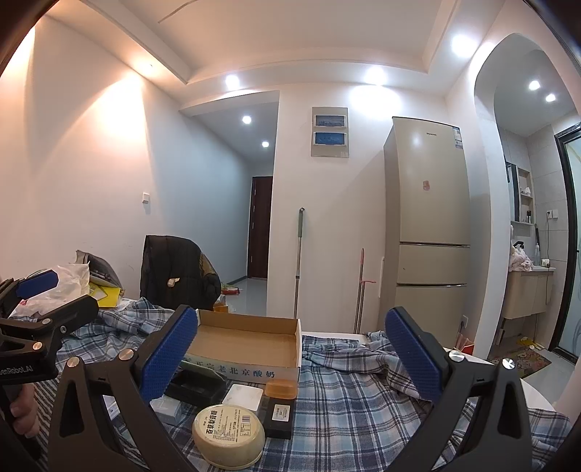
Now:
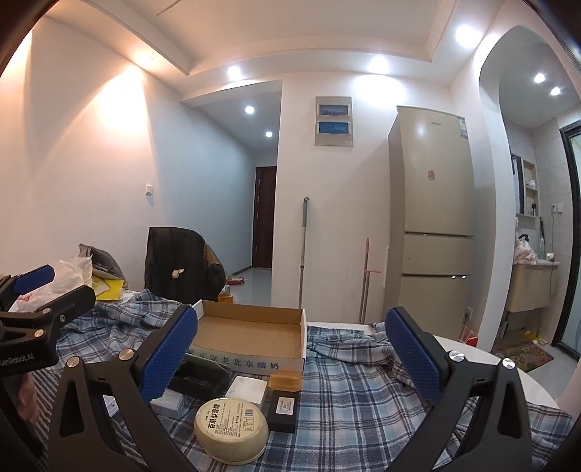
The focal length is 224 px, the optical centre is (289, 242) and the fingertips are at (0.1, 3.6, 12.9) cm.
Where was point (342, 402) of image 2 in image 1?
[338, 409]
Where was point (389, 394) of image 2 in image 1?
[383, 402]
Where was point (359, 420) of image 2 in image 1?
[354, 427]
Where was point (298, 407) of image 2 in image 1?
[294, 414]
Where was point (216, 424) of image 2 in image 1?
[214, 430]
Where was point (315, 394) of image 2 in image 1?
[311, 401]
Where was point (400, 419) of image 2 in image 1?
[394, 425]
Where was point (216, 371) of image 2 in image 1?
[213, 380]
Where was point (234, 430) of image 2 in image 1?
[231, 435]
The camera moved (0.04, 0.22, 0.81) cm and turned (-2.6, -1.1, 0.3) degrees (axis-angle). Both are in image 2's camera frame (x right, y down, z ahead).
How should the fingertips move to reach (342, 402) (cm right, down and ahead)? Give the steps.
In image 1: (338, 409)
Lens distortion: too large to triangulate
Depth ≈ 23.5 cm
Right of the camera ≈ 7.1 cm
Down from the camera ≈ 21.3 cm
Offset = (right, down, depth) − fingertips = (7.1, 21.3, 23.5) − (0.1, 3.6, 12.9) = (7.0, 17.7, 10.6) cm
Would the fingertips close on that exact spot? no
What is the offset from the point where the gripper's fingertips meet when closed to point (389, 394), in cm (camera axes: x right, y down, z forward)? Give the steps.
In image 1: (383, 402)
Lens distortion: too large to triangulate
Depth ≈ 23.4 cm
Right of the camera ≈ 13.8 cm
Down from the camera ≈ 21.2 cm
Offset = (right, down, depth) − fingertips = (13.8, 21.2, 23.4) − (0.1, 3.6, 12.9) = (13.7, 17.6, 10.5) cm
Would the fingertips close on that exact spot? no
